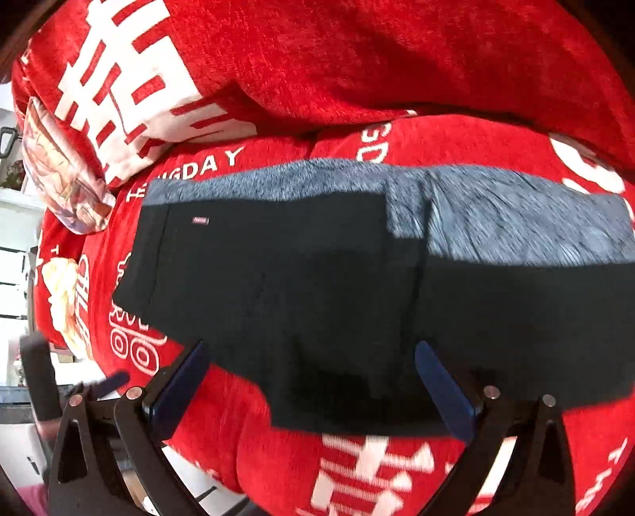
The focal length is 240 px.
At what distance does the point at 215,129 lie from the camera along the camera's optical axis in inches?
10.07

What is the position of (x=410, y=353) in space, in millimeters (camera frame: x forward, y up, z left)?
(127, -47, -56)

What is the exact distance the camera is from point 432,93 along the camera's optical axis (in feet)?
0.50

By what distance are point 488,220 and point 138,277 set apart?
0.35m

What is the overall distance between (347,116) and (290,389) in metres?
0.25

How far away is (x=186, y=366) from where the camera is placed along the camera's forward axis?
0.263 feet

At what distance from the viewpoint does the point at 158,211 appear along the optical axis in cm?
25.2

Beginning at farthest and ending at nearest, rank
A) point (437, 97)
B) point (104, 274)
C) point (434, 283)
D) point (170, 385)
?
point (104, 274) > point (437, 97) > point (434, 283) > point (170, 385)

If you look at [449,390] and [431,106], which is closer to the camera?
[449,390]

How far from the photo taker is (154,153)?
1.009 feet

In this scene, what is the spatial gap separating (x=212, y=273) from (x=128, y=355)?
0.752ft

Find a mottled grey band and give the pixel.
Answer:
(516,226)

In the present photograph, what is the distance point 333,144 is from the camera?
9.26 inches

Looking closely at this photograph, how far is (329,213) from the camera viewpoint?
0.18 meters

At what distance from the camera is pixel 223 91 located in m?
0.17

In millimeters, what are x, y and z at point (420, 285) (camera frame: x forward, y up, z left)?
(128, -9, -61)

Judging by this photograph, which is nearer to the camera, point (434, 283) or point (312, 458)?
point (434, 283)

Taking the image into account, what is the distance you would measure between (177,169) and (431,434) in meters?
0.43
